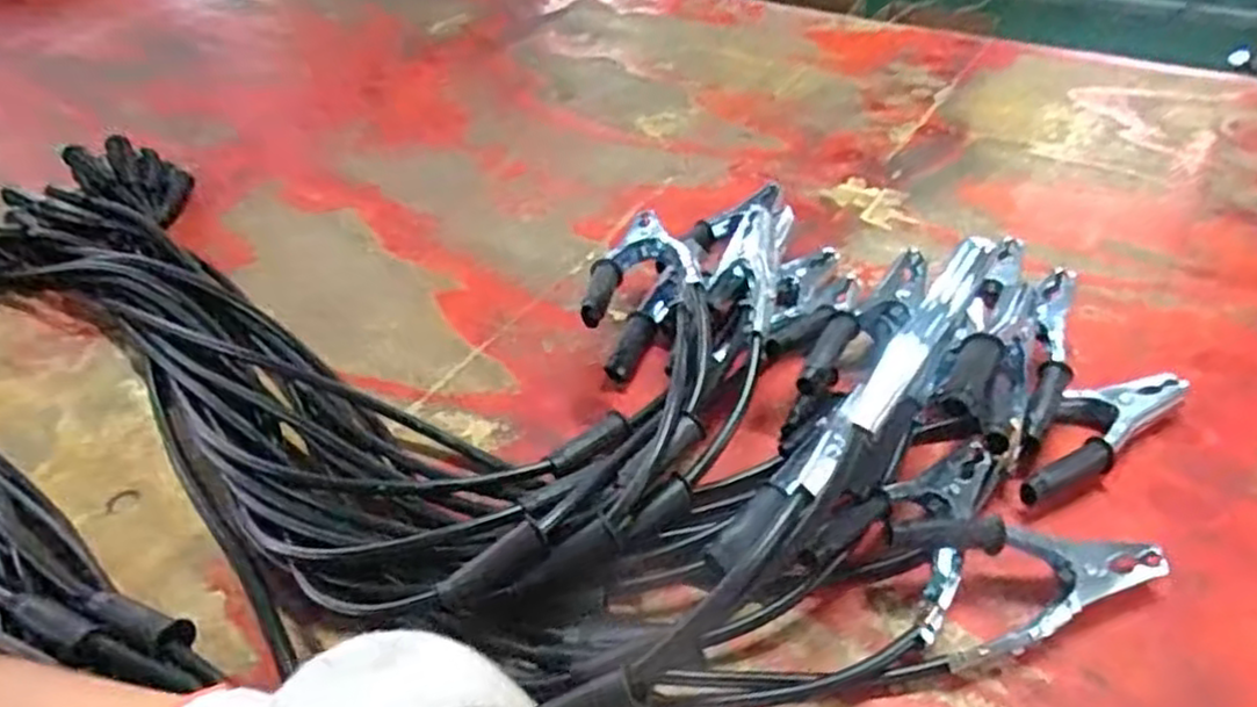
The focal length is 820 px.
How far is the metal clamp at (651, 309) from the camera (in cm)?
59.8
